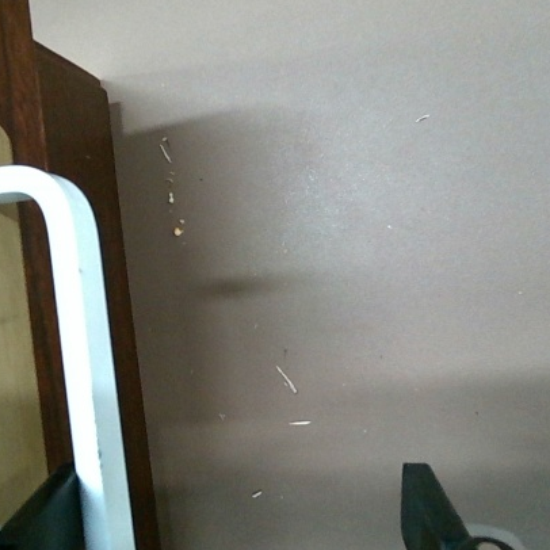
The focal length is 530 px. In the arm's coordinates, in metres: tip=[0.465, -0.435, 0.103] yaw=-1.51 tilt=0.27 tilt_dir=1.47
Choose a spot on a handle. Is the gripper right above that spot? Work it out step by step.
Handle: pixel (11, 183)
Going straight down, the gripper lands at: (318, 387)
Gap right in the picture ~ -0.058 m
Gap up in the picture ~ 0.091 m
Picture right, in the arm's axes = (cos(yaw), sin(yaw)) = (cos(-1.51), sin(-1.51)) = (0.061, -0.998)
Picture up, in the arm's axes = (-sin(yaw), cos(yaw)) = (0.998, 0.061)
Move = gap right * picture right + gap up * picture up = -0.058 * (0.061, -0.998) + 0.091 * (0.998, 0.061) = (0.087, 0.063) m
Target = tip + move = (0.465, -0.435) + (0.087, 0.063) = (0.552, -0.372) m
Distance to move = sqrt(0.087**2 + 0.063**2) = 0.107 m
Lined up (within 0.02 m)? 0.107 >= 0.02, so no
